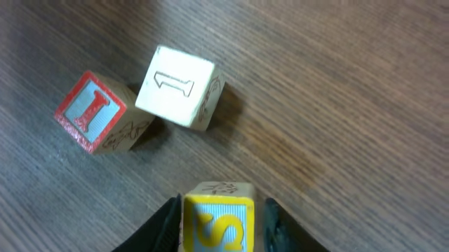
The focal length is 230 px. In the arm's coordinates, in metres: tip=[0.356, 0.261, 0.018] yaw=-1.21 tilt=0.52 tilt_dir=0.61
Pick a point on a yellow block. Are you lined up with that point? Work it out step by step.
Yellow block: at (219, 213)
Where the gripper would land: (221, 208)
Gap right in the picture ~ 0.001 m
Gap up in the picture ~ 0.002 m
Picture right, in the arm's axes = (cos(yaw), sin(yaw)) = (cos(-1.21), sin(-1.21)) = (0.353, -0.936)
Picture up, in the arm's axes = (-sin(yaw), cos(yaw)) = (0.936, 0.353)
Move = gap right * picture right + gap up * picture up = 0.001 * (0.353, -0.936) + 0.002 * (0.936, 0.353) = (0.002, 0.000) m
Target = tip + move = (0.356, 0.261) + (0.002, 0.000) = (0.358, 0.261) m
Distance to move = sqrt(0.002**2 + 0.000**2) = 0.002 m
Lined up (within 0.02 m)? 0.002 < 0.02, so yes
